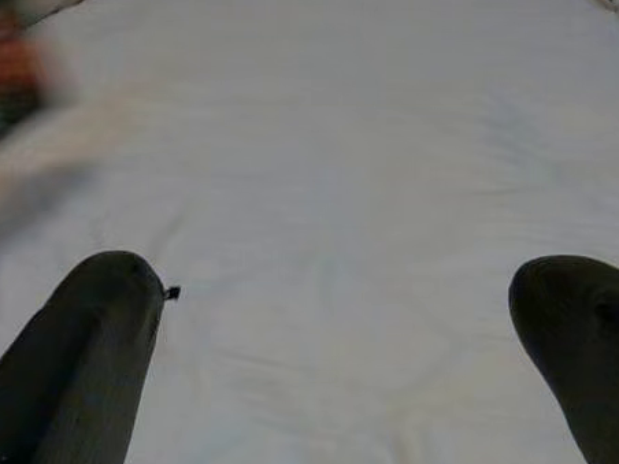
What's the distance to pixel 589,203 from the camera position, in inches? 14.9 inches
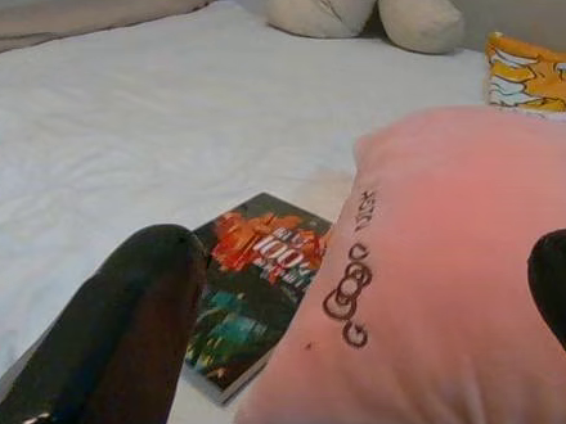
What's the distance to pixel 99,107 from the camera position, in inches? 29.5 inches
